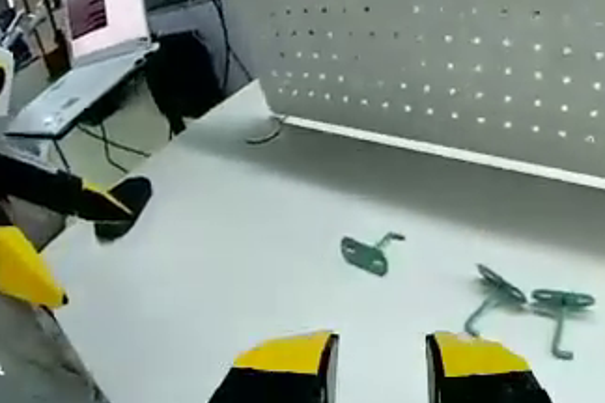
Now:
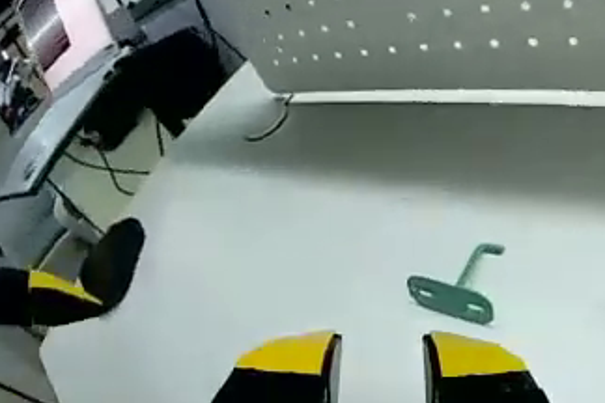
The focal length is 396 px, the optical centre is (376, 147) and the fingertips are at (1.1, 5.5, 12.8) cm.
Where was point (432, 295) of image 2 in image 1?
[354, 252]
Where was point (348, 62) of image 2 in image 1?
[332, 103]
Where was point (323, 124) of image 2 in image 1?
[304, 142]
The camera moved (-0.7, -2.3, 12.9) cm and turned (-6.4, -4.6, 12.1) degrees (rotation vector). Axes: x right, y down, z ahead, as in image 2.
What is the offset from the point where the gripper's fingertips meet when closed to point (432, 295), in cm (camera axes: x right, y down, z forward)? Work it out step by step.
In image 1: (354, 252)
Lens distortion: small
Corrected for the turn = (354, 252) rotated by (6.4, 4.6, -12.1) degrees = (403, 205)
Shift in y = 205 − 295 = -90 px
Pixels from centre = 205 − 147 = 58 px
Depth = (focal length × move down − pixels from centre × move ahead) / shift = (396 × (-2.3) − 58 × 12.9) / (-90) = (-910.8 − 748.2) / (-90) = -1659 / (-90) = 18.4 cm
Right of the camera ≈ 2.7 cm
Down from the camera ≈ 7.3 cm
Offset = (right, down, depth) − fingertips = (2.7, 7.3, 18.4) − (1.1, 5.5, 12.8) = (1.6, 1.8, 5.6) cm
Between the fingers? no
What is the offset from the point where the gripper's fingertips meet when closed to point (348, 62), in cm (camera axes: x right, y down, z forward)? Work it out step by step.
In image 1: (332, 103)
Lens distortion: small
Corrected for the turn = (332, 103) rotated by (6.4, 4.6, -12.1) degrees = (350, 65)
Shift in y = 65 − 62 = 3 px, too small to triangulate
Estimated depth ≈ 31.5 cm
Right of the camera ≈ -2.3 cm
Down from the camera ≈ -6.9 cm
Offset = (right, down, depth) − fingertips = (-2.3, -6.9, 31.5) − (1.1, 5.5, 12.8) = (-3.4, -12.4, 18.7) cm
Between the fingers? no
